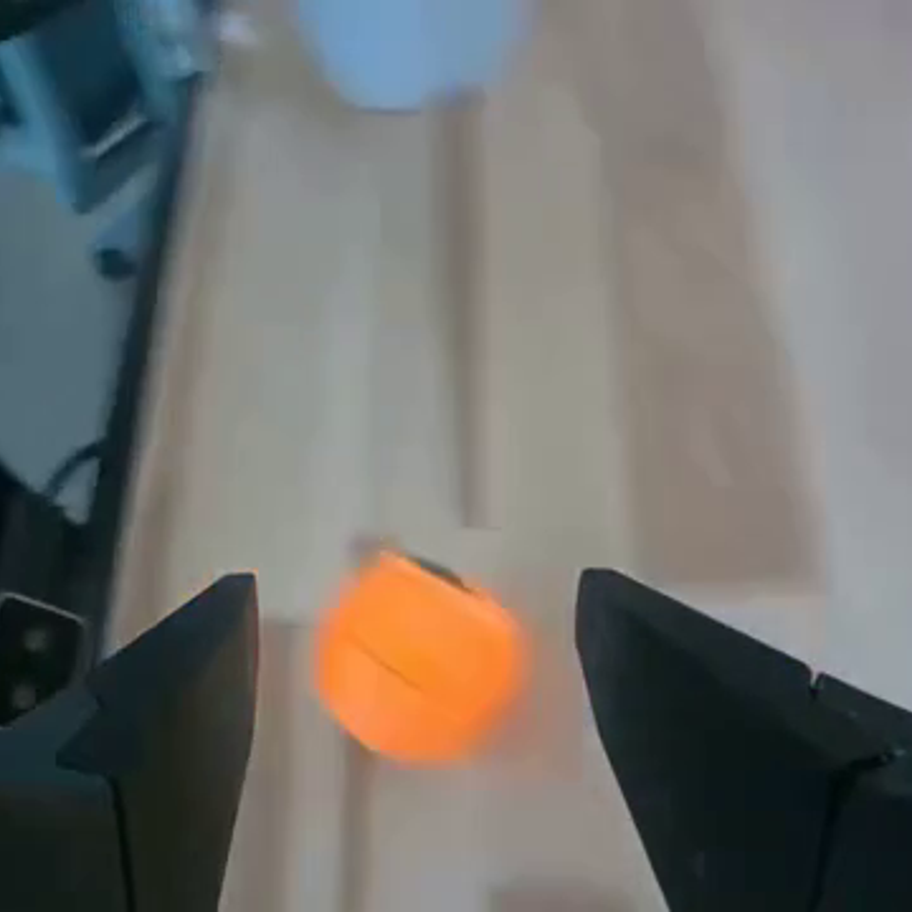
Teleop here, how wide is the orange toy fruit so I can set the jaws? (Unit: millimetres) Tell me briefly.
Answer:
49 millimeters wide.
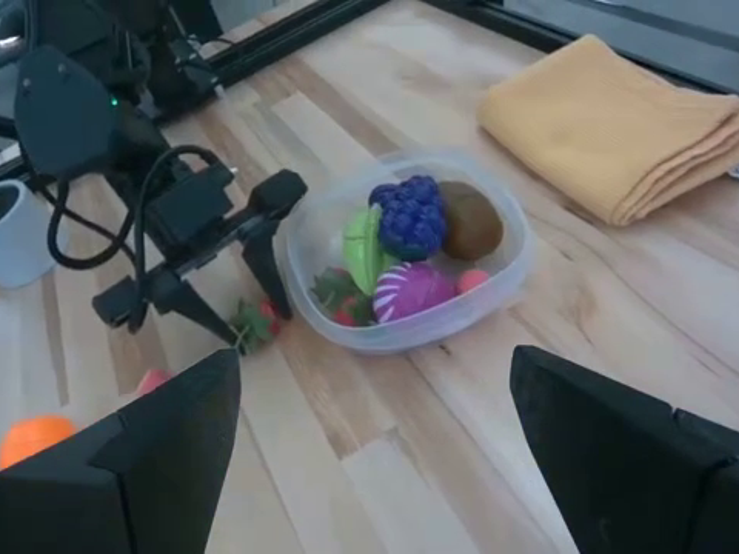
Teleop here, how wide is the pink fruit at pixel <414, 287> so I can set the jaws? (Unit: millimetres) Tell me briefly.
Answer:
49 millimeters wide.
